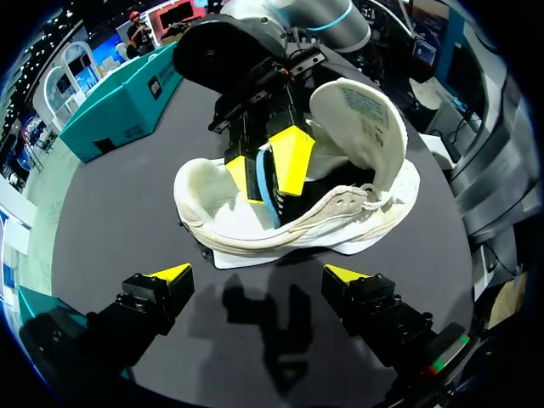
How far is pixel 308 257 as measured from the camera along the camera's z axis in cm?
19.6

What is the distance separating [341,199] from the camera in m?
0.109

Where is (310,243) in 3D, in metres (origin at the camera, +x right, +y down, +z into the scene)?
(0.036, 0.032, 0.140)

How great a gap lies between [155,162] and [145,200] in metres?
0.077

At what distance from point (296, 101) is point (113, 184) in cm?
37.0

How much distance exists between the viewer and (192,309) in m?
0.173

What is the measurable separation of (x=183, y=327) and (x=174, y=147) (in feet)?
0.962

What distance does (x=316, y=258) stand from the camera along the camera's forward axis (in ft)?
0.638

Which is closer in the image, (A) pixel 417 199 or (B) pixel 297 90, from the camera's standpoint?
(B) pixel 297 90

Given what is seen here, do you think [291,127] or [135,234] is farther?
[135,234]

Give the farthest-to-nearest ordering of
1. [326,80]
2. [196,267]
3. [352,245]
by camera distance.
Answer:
[326,80] → [196,267] → [352,245]

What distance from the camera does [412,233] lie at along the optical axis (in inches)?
7.57

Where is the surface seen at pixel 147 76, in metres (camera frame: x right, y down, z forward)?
(-0.269, -0.287, 0.264)

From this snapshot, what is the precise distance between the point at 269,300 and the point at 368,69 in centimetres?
300.9

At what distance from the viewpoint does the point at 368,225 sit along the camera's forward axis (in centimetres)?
15.3

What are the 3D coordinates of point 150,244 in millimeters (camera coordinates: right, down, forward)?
(-162, 58, 212)

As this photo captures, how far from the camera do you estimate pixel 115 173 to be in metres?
0.281

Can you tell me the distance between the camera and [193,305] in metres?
0.175

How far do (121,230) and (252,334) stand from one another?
253mm

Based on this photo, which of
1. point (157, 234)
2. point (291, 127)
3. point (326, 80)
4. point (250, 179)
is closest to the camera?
point (291, 127)

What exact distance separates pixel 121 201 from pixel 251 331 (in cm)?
29.5

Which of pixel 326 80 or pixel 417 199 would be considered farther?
pixel 326 80

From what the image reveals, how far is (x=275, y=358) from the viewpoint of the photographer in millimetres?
144
